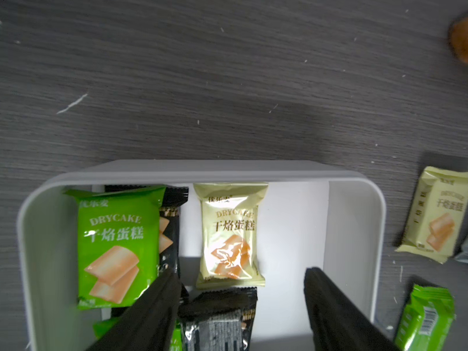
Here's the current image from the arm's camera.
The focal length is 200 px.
| Euclidean distance to the pale yellow packet at column 444, row 188 from fingertips | 20.0 centimetres. |
| Euclidean distance to the green cookie packet at column 118, row 217 from fingertips | 7.0 centimetres. |
| Euclidean distance to the storage box at column 321, row 210 from fingertips | 10.6 centimetres. |
